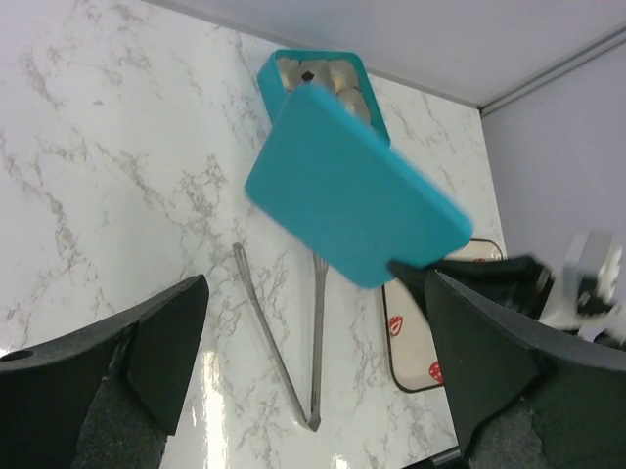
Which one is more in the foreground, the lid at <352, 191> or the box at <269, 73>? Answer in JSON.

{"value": "lid"}

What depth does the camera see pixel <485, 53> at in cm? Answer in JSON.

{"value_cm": 76.4}

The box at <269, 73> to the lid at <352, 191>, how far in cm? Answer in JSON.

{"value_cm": 33.5}

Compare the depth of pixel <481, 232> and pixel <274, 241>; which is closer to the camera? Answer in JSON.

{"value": "pixel <274, 241>"}

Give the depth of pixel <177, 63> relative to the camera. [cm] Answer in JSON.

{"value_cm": 54.3}

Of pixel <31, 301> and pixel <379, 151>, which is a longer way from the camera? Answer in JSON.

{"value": "pixel <31, 301>"}

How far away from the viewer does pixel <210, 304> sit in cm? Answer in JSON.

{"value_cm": 49.3}

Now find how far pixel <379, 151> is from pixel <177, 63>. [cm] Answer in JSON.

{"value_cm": 39.8}

